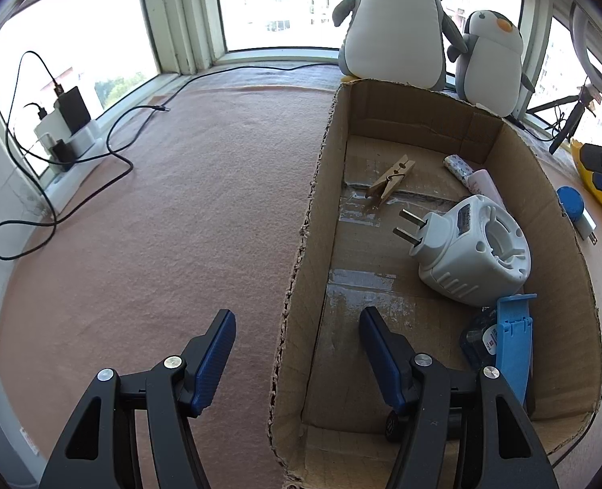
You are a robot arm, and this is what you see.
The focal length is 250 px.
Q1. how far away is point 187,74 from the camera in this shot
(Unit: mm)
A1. 415 millimetres

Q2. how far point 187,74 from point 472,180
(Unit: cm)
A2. 57.4 centimetres

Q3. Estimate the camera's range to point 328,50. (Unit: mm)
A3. 397 millimetres

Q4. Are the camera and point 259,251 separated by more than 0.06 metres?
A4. yes

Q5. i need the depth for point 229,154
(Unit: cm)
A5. 21.8 centimetres

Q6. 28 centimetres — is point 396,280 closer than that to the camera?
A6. yes

